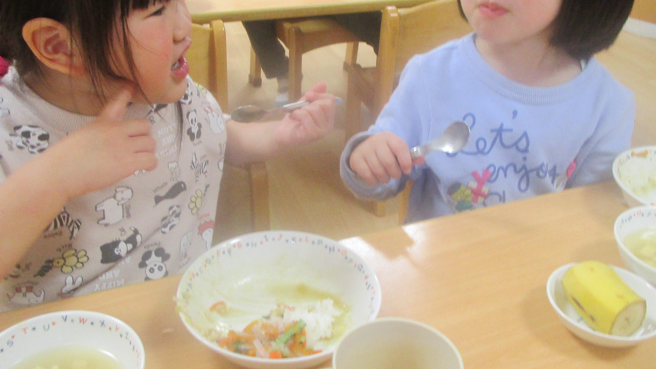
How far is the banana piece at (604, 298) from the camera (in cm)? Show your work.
Opposite edges: (571, 267), (636, 331)
Real size: about 10.5 cm
Size in pixels = sqrt((636 - 571)^2 + (331 - 267)^2) = 91 px
Focal length: about 620 px
Depth = focal length * real size / size in pixels = 620 * 10.5 / 91 = 71.5 cm
